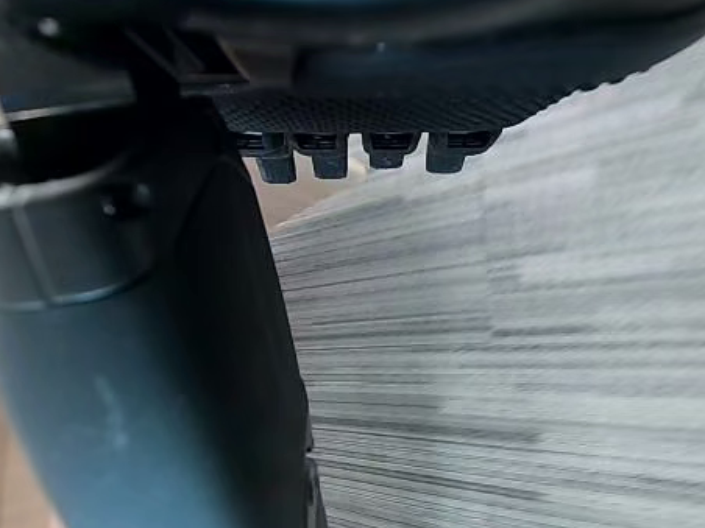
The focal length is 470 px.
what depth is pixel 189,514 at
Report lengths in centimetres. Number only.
6.0

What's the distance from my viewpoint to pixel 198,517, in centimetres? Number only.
6.1

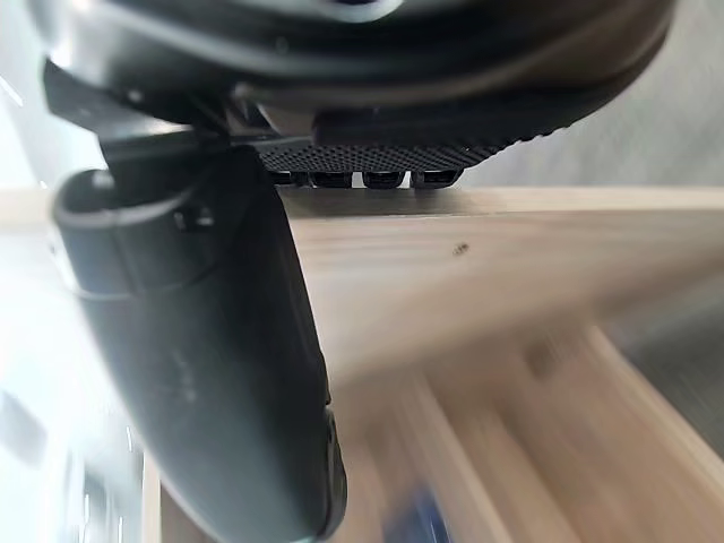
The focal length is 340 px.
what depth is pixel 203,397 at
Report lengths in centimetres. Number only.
6.1

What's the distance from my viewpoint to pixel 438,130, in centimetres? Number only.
5.6

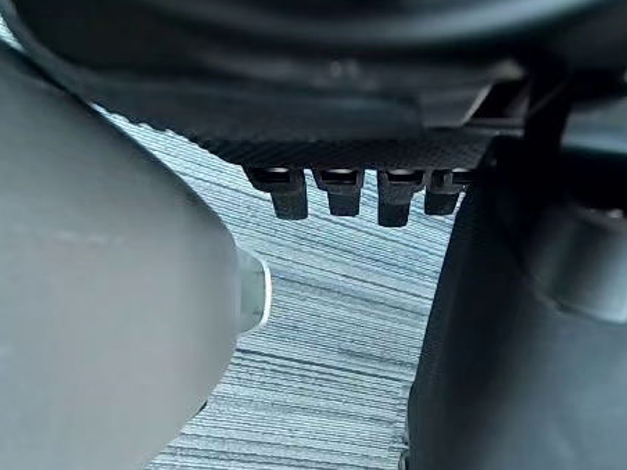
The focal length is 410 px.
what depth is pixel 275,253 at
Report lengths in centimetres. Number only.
51.5

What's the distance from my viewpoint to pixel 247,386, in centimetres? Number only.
48.5

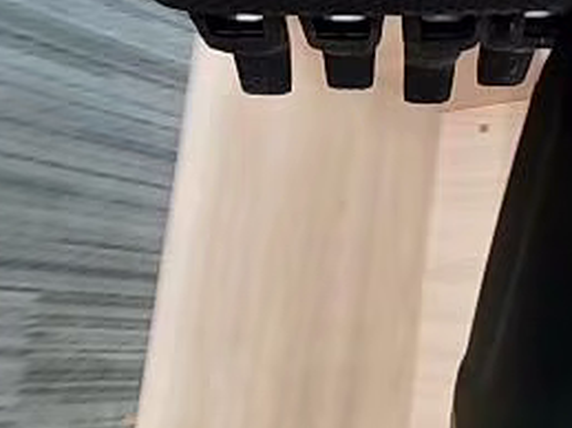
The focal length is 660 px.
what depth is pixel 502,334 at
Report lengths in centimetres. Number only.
5.7

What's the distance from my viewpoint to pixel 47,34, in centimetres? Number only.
66.4

